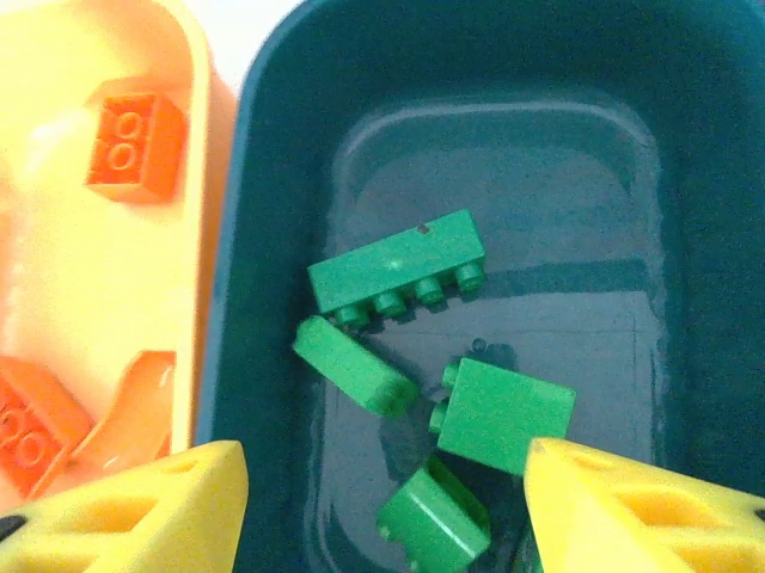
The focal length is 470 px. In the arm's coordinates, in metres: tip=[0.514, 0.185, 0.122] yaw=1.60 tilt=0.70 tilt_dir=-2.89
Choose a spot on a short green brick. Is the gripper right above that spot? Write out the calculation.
Short green brick: pixel (433, 519)
Going straight down, the gripper lands at: (429, 428)
Offset right in the picture: about 0.003 m
Offset up in the picture: about -0.028 m
Picture right, in the arm's axes = (cos(yaw), sin(yaw)) = (cos(1.60), sin(1.60)) = (-0.029, 1.000)
Picture up, in the arm's axes = (-sin(yaw), cos(yaw)) = (-1.000, -0.029)
Move = offset right * picture right + offset up * picture up = 0.003 * (-0.029, 1.000) + (-0.028) * (-1.000, -0.029) = (0.028, 0.004) m
Target = tip + move = (0.514, 0.185) + (0.028, 0.004) = (0.542, 0.189) m
Length of the move = sqrt(0.028^2 + 0.004^2) = 0.028 m
Lined up (within 0.02 m)? 0.028 >= 0.02, so no
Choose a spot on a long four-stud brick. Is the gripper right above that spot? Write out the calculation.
Long four-stud brick: pixel (397, 284)
Going straight down, the gripper lands at: (429, 428)
Offset right in the picture: about -0.006 m
Offset up in the picture: about 0.052 m
Picture right, in the arm's axes = (cos(yaw), sin(yaw)) = (cos(1.60), sin(1.60)) = (-0.029, 1.000)
Picture up, in the arm's axes = (-sin(yaw), cos(yaw)) = (-1.000, -0.029)
Move = offset right * picture right + offset up * picture up = -0.006 * (-0.029, 1.000) + 0.052 * (-1.000, -0.029) = (-0.052, -0.008) m
Target = tip + move = (0.514, 0.185) + (-0.052, -0.008) = (0.462, 0.177) m
Length of the move = sqrt((-0.052)^2 + (-0.008)^2) = 0.053 m
Lined up (within 0.02 m)? 0.053 >= 0.02, so no
